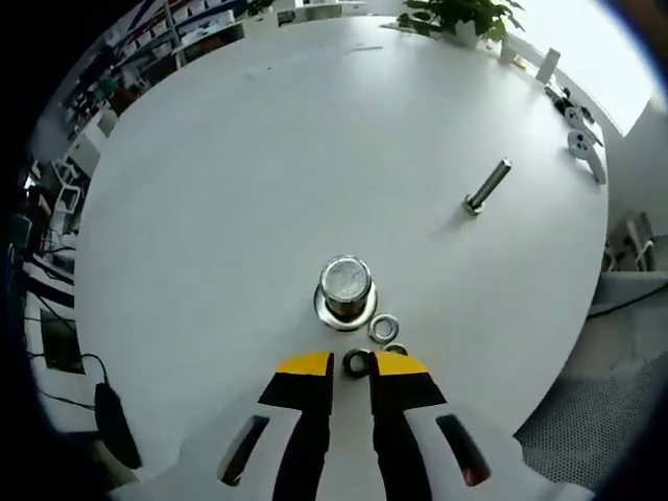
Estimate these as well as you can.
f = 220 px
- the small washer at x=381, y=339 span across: 2 centimeters.
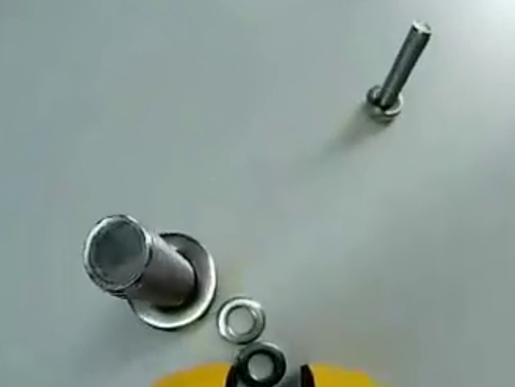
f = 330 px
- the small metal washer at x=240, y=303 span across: 2 centimeters.
